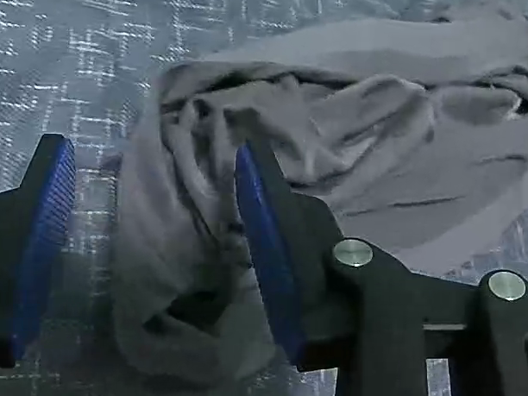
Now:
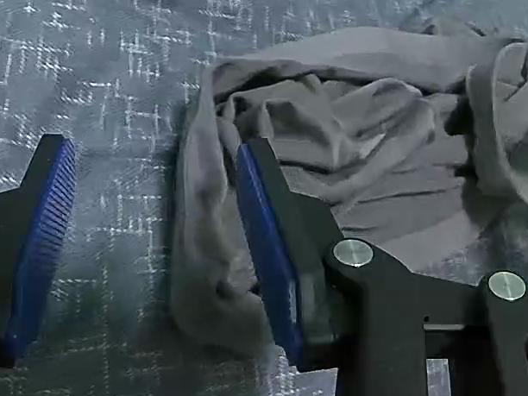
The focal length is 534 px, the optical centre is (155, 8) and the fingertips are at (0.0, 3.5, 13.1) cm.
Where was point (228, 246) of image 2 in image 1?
[172, 270]
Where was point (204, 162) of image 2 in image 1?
[147, 176]
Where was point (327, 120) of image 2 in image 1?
[301, 127]
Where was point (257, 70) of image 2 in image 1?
[222, 72]
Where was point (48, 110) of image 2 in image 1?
out of view
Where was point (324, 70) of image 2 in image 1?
[303, 71]
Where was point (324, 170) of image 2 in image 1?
[298, 184]
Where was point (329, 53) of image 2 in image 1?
[310, 52]
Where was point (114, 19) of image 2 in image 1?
[65, 15]
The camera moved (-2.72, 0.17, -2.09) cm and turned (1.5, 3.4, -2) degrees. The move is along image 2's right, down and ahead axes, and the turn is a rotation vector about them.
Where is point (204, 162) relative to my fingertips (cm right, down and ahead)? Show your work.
Same point in image 1: (147, 176)
Lens distortion: small
With the camera's turn undone = (147, 176) rotated by (-1.5, -3.4, 2) degrees = (109, 191)
Parallax in x = 109 - 204 = -95 px
Pixels from centre = 109 - 155 = -46 px
Depth = (focal length × move right - pixels from centre × move ahead) / parallax = (534 × (-2.72) - (-46) × (-2.09)) / (-95) = (-1452.48 - 96.14) / (-95) = -1548.62 / (-95) = 16.3 cm
Right of the camera = (x - centre x) × depth / focal length = (204 - 155) × 16.3 / 534 = 1.5 cm
Down from the camera = (y - centre y) × depth / focal length = (162 - 8) × 16.3 / 534 = 4.7 cm
Offset = (right, down, depth) - fingertips = (1.5, 4.7, 16.3) - (0.0, 3.5, 13.1) = (1.5, 1.2, 3.2) cm
Would the fingertips close on that exact spot? no
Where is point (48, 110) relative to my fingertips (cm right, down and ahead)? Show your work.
Same point in image 1: out of view, so can't triangulate
Depth ≈ 17.4 cm
Right of the camera = (x - centre x) × depth / focal length = (48 - 155) × 17.4 / 534 = -3.5 cm
Down from the camera = (y - centre y) × depth / focal length = (110 - 8) × 17.4 / 534 = 3.3 cm
Offset = (right, down, depth) - fingertips = (-3.5, 3.3, 17.4) - (0.0, 3.5, 13.1) = (-3.5, -0.2, 4.3) cm
Would the fingertips close on that exact spot? no
